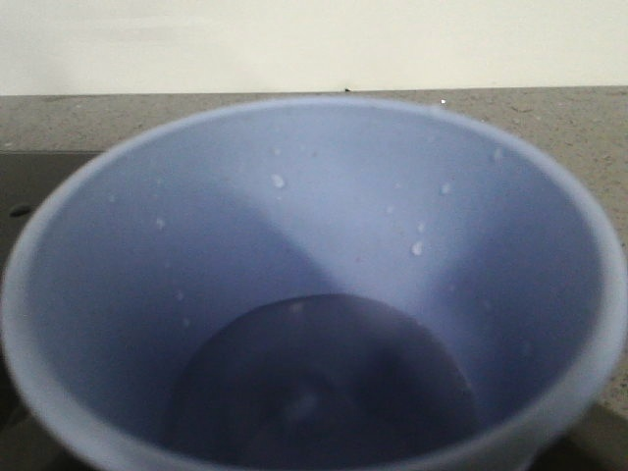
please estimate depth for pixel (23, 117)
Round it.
0.37 m.
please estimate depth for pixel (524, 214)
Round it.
0.09 m.
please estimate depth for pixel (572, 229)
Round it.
0.08 m.
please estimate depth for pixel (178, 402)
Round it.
0.08 m.
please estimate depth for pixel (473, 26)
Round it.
0.34 m.
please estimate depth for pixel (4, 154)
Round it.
0.31 m.
